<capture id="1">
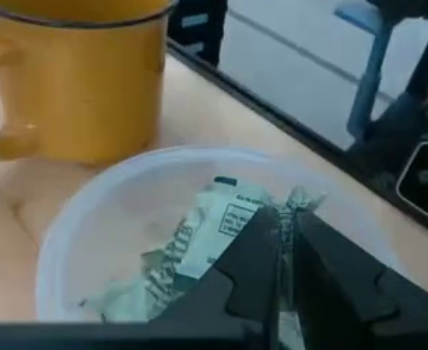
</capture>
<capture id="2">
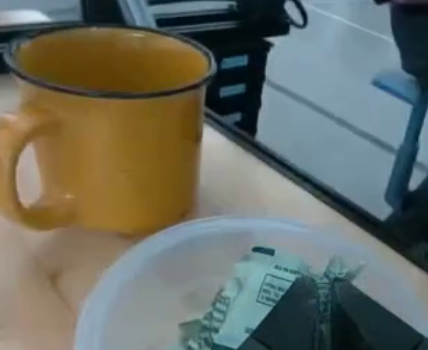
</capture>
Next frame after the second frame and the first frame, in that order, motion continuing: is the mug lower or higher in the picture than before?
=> higher
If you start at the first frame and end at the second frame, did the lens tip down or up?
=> up
